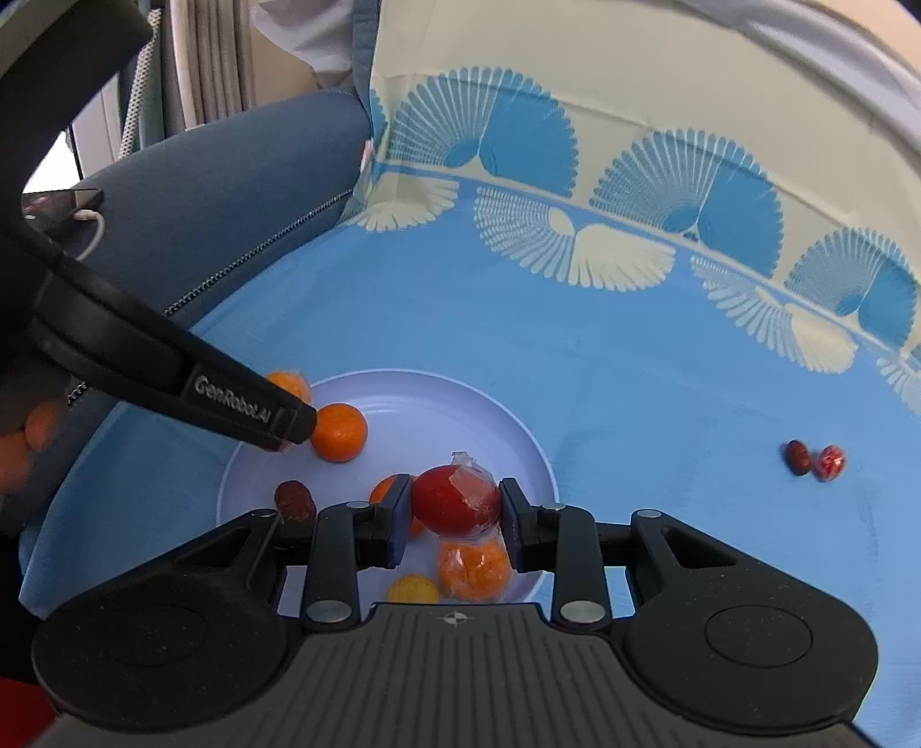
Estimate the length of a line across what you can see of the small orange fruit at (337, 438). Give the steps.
Real span: about 3.8 cm
Opposite edges: (332, 461), (347, 404)
Span in pixels = sqrt((347 - 332)^2 + (461 - 404)^2) = 59 px
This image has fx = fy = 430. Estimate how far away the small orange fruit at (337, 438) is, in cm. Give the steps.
Distance = focal length * real span / span in pixels = 430 * 3.8 / 59 = 27.7 cm
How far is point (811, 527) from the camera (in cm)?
24.3
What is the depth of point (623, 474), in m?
0.285
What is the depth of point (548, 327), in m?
0.397
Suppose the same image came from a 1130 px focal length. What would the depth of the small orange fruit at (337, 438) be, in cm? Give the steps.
Distance = focal length * real span / span in pixels = 1130 * 3.8 / 59 = 72.8 cm
